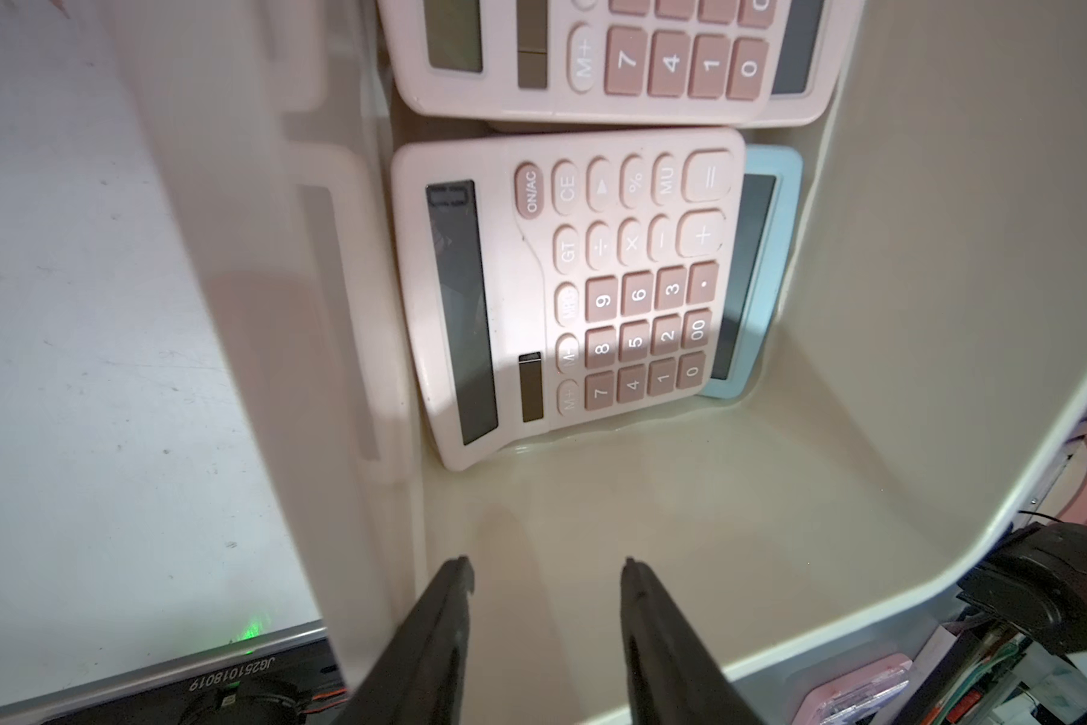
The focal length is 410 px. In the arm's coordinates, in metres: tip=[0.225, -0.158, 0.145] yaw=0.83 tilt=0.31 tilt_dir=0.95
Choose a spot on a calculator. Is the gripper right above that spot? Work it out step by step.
Calculator: at (566, 237)
Going straight down, the gripper lands at: (481, 399)
Gap right in the picture: about 0.037 m
Gap up in the picture: about 0.058 m
Picture right, in the arm's axes = (cos(yaw), sin(yaw)) = (cos(0.83), sin(0.83)) = (0.675, 0.738)
Picture up, in the arm's axes = (-sin(yaw), cos(yaw)) = (-0.738, 0.675)
Move = gap right * picture right + gap up * picture up = 0.037 * (0.675, 0.738) + 0.058 * (-0.738, 0.675) = (-0.018, 0.066) m
New position = tip + move = (0.225, -0.158) + (-0.018, 0.066) = (0.207, -0.092) m
Distance to move = sqrt((-0.018)^2 + 0.066^2) = 0.068 m
Lined up (within 0.02 m)? 0.068 >= 0.02, so no
